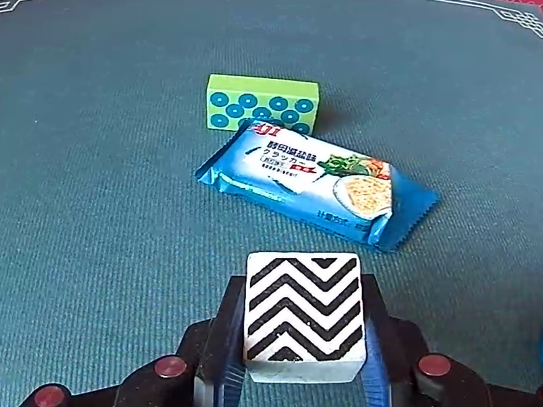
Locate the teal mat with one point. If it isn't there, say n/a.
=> [1, 211]
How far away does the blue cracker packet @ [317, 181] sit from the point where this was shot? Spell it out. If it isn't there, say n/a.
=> Nineteen centimetres.
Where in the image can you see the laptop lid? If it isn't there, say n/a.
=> n/a
